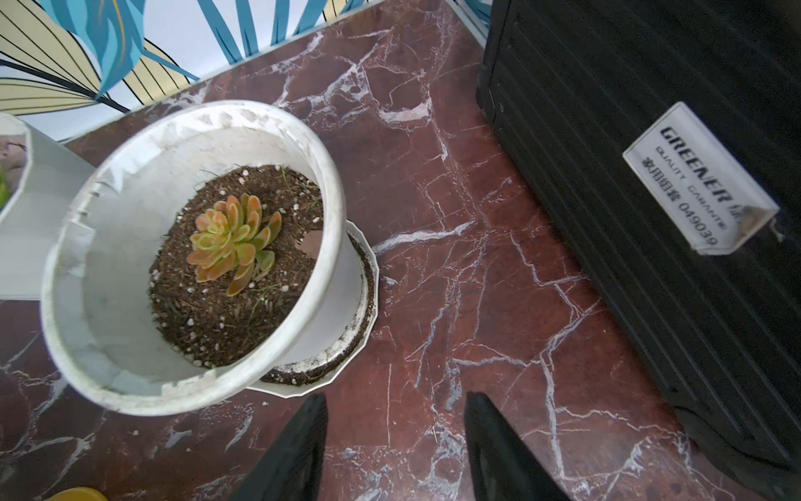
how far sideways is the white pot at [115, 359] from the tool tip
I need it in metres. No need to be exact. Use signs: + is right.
-0.15
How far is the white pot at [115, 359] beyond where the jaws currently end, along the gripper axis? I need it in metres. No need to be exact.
0.04
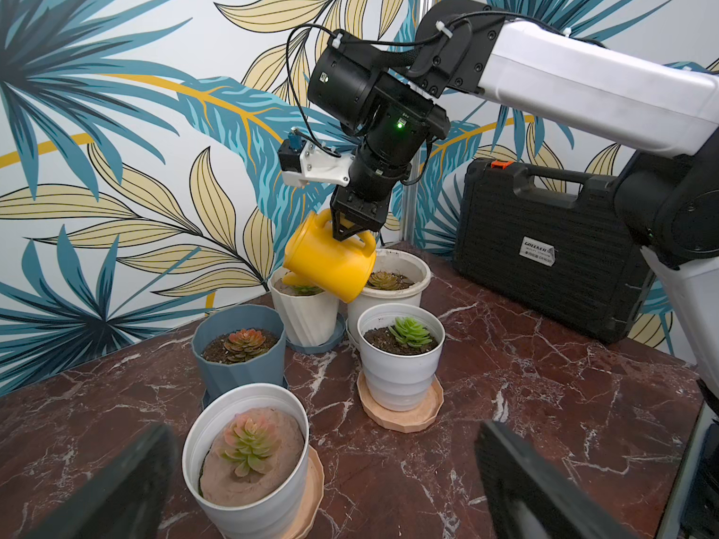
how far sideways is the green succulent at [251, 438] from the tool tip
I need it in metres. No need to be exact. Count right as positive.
-0.08
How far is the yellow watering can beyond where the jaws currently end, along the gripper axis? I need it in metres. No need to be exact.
0.35
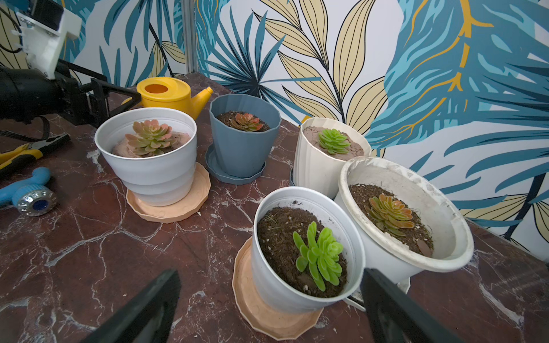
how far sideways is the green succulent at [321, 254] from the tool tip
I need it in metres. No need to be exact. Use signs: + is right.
+0.05
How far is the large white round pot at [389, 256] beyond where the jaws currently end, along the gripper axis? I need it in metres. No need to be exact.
0.09
